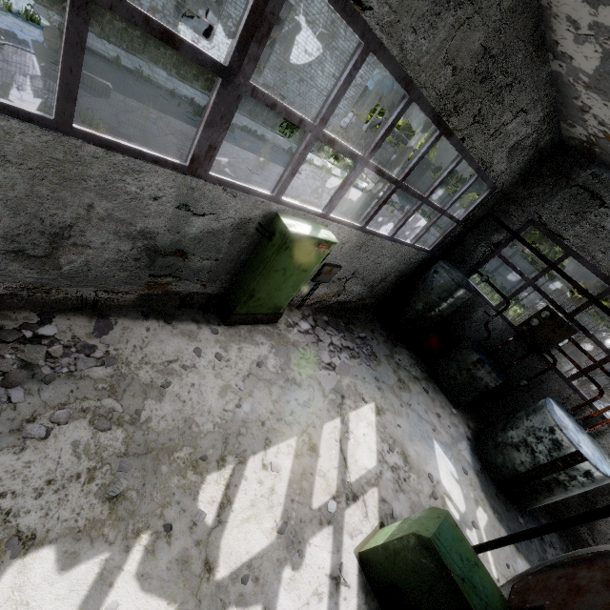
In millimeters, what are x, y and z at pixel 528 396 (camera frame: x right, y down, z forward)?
(6521, 2656, 8898)

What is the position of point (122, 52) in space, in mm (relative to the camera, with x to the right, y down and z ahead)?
(-8888, -12276, 14852)

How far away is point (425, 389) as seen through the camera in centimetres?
905

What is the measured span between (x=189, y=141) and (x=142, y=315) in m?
9.65

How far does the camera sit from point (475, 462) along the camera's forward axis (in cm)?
798

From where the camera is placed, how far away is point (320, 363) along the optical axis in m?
7.11

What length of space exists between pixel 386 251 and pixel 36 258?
7139 millimetres

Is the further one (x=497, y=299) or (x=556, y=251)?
(x=556, y=251)

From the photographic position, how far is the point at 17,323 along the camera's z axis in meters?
4.07

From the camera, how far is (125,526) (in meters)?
3.32

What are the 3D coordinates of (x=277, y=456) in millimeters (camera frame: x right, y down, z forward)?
(-437, 2432, 4910)

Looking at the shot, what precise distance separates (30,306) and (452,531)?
659 cm

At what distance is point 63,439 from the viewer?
352 cm

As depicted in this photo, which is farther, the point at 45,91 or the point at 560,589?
the point at 45,91

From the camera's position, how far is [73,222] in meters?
3.69

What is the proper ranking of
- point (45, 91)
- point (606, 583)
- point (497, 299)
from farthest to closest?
1. point (497, 299)
2. point (45, 91)
3. point (606, 583)

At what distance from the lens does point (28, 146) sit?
115 inches

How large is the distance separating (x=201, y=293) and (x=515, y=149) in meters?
8.08

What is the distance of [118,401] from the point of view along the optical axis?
4121mm

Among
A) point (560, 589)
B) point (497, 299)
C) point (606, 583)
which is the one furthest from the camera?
point (497, 299)

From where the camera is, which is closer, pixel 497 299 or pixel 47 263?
pixel 47 263

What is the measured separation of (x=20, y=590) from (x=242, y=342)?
409 centimetres

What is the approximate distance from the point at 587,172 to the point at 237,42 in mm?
9531
